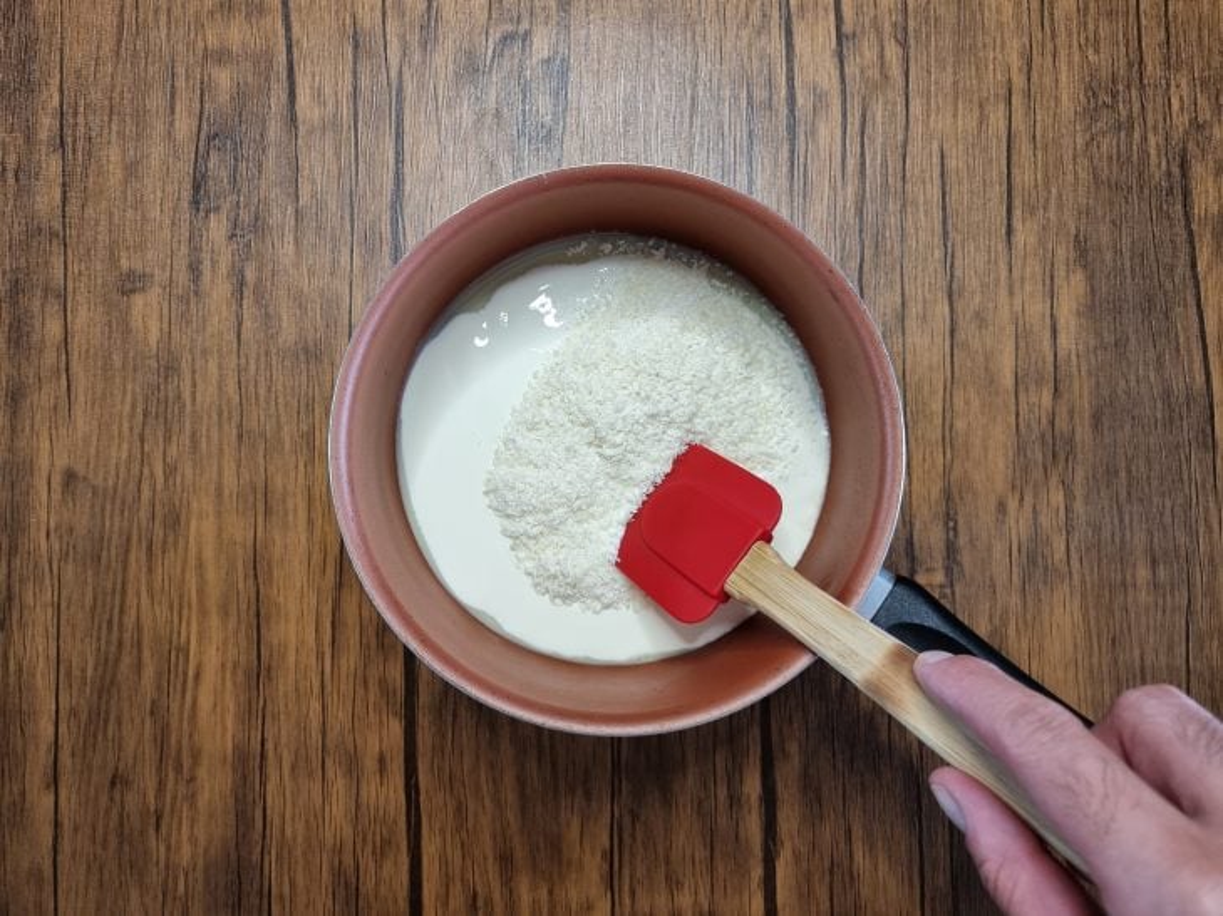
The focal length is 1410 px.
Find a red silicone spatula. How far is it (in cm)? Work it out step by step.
Pixel: (741, 563)
Opposite edges: (650, 493), (1083, 864)
Apparent size = sqrt((1083 - 650)**2 + (864 - 493)**2) = 570 px
Real size ~ 17.5 cm
Depth = focal length * real size / apparent size = 1410 * 17.5 / 570 = 43.3 cm
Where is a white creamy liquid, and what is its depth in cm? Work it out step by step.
Pixel: (474, 427)
Opposite edges: (458, 300), (649, 658)
Apparent size = sqrt((649 - 458)**2 + (658 - 300)**2) = 406 px
Real size ~ 13.4 cm
Depth = focal length * real size / apparent size = 1410 * 13.4 / 406 = 46.5 cm
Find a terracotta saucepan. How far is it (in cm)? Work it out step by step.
Pixel: (846, 483)
Opposite edges: (344, 367), (987, 648)
Apparent size = sqrt((987 - 344)**2 + (648 - 367)**2) = 702 px
Real size ~ 21.8 cm
Depth = focal length * real size / apparent size = 1410 * 21.8 / 702 = 43.8 cm
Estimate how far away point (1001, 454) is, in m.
0.49
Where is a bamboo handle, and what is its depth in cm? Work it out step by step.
Pixel: (877, 675)
Opposite edges: (746, 558), (1084, 866)
Apparent size = sqrt((1084 - 746)**2 + (866 - 558)**2) = 457 px
Real size ~ 13.3 cm
Depth = focal length * real size / apparent size = 1410 * 13.3 / 457 = 41.0 cm
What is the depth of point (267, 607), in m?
0.49
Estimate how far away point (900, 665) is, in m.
0.41
